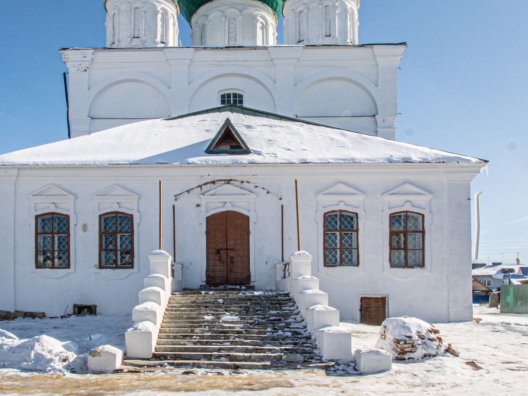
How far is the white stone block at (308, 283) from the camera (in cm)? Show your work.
Opposite edges: (294, 285), (319, 280)
Physical size ≈ 41.7 cm
Size in the image = √((319 - 294)² + (285 - 280)²) = 25 px
Focal length ≈ 580 px
Depth = focal length · physical size / size in the image = 580 · 41.7 / 25 = 967.4 cm
